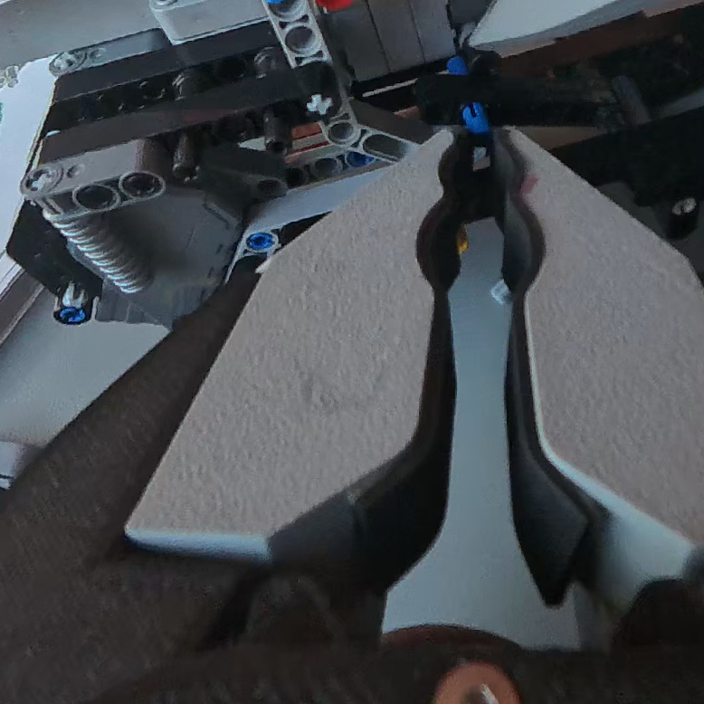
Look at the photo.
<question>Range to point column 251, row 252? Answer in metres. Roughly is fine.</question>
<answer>approx. 0.15 metres</answer>
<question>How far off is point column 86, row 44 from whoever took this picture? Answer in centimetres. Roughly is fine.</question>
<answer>approx. 13 centimetres</answer>
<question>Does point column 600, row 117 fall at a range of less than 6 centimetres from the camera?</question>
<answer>no</answer>
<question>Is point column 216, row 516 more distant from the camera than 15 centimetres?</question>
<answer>no</answer>
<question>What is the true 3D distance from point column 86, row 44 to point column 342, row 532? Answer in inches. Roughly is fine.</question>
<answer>approx. 4 inches</answer>
